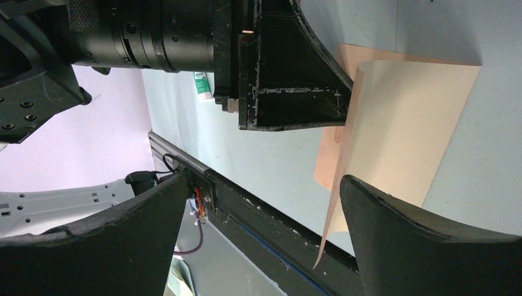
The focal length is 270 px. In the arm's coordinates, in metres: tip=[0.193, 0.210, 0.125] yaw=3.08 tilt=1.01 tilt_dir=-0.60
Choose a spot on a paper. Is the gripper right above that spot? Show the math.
Paper: at (388, 107)
Spot straight below the gripper: (379, 134)
Error right in the picture ≈ 0.028 m
Error up in the picture ≈ 0.037 m
Picture right, in the arm's axes = (cos(yaw), sin(yaw)) = (cos(3.08), sin(3.08)) = (-0.998, 0.062)
Picture up, in the arm's axes = (-sin(yaw), cos(yaw)) = (-0.062, -0.998)
Move = error right · picture right + error up · picture up = 0.028 · (-0.998, 0.062) + 0.037 · (-0.062, -0.998) = (-0.030, -0.035) m
Goal = tip + move = (0.193, 0.210) + (-0.030, -0.035) = (0.163, 0.175) m
Distance to move = √((-0.030)² + (-0.035)²) = 0.046 m
Lined up (within 0.02 m)? 0.046 ≥ 0.02, so no
